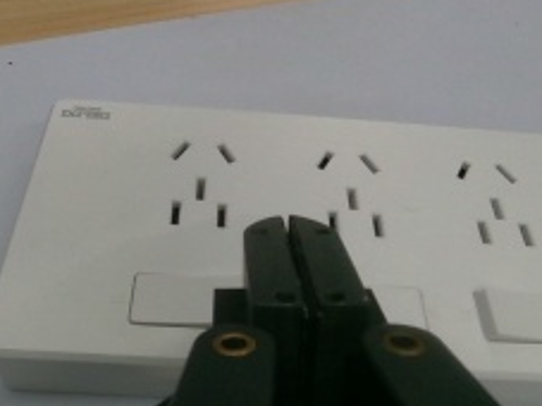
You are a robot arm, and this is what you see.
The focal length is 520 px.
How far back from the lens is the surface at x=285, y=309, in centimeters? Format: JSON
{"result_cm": 7.8}
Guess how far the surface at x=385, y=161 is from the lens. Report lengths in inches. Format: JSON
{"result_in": 6.5}
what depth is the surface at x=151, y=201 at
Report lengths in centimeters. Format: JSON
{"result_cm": 14.3}
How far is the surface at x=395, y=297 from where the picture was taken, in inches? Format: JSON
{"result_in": 5.3}
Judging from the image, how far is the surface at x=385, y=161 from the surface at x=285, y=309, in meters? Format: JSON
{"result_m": 0.098}
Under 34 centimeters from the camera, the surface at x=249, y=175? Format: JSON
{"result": true}
